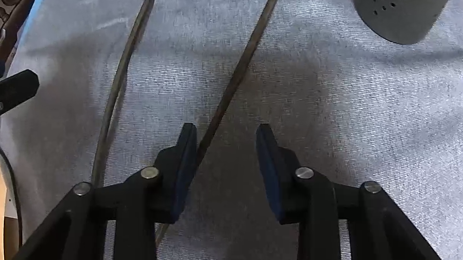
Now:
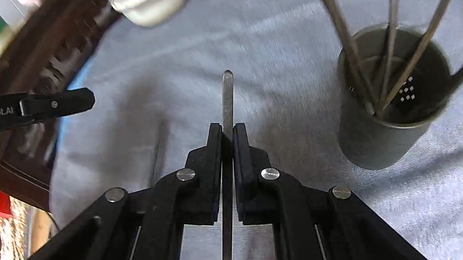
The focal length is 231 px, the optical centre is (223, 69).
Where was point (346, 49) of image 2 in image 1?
out of view
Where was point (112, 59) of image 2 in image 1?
out of view
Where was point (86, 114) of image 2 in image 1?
[54, 6]
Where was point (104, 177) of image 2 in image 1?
[63, 62]
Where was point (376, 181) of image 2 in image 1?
[404, 54]
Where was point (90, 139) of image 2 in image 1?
[54, 28]
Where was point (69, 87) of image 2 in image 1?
out of view
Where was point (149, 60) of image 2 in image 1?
out of view
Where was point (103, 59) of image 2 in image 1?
out of view
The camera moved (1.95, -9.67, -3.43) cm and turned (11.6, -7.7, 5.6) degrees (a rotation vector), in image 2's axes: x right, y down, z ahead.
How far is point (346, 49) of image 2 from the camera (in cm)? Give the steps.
Same point in image 1: out of view, so can't triangulate
Depth: about 13.1 cm
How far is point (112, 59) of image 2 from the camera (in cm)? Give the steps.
Same point in image 1: out of view, so can't triangulate
Depth: about 46.4 cm
